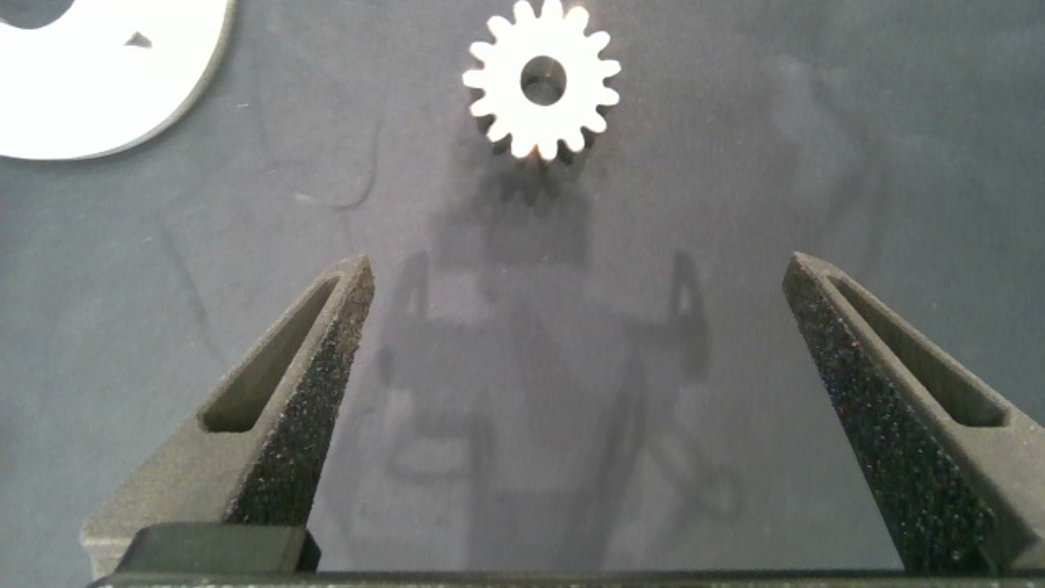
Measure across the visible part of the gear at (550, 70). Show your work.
True size ≈ 4.1 cm
Edges: (494, 119), (595, 33)
Size in the image = √((595 − 494)² + (119 − 33)²) = 133 px
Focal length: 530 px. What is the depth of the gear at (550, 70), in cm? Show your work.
Distance from the camera = focal length × true size / size in the image = 530 × 4.1 / 133 = 16.3 cm
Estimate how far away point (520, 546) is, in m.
0.23
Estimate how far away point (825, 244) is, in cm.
21.0
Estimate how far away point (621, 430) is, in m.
0.22
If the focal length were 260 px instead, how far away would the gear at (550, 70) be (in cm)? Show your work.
Distance from the camera = focal length × true size / size in the image = 260 × 4.1 / 133 = 8.0 cm
